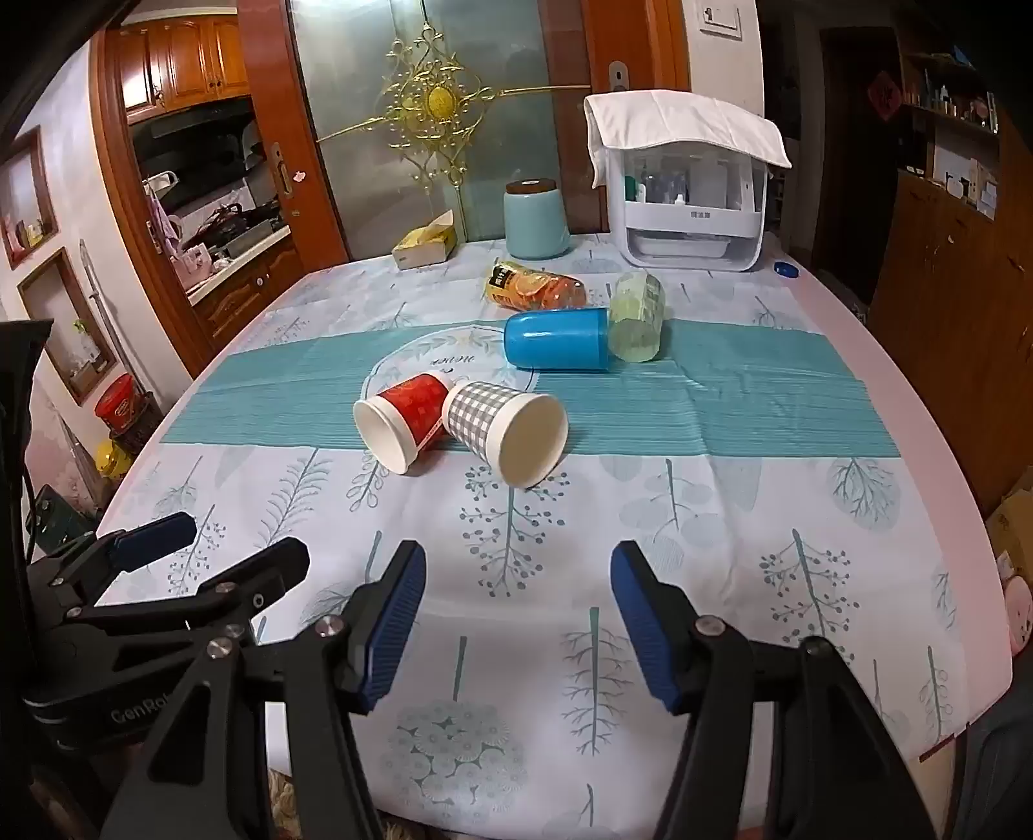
Q: Starting at the red paper cup at (399, 421) in the picture, which direction, right or left, leads horizontally to the blue plastic cup at (554, 339)?
A: right
Q: With view-space z negative in front of the camera, would the grey checked paper cup at (514, 430) or the teal canister have a z of smaller magnitude? Answer the grey checked paper cup at (514, 430) or the teal canister.
A: the grey checked paper cup
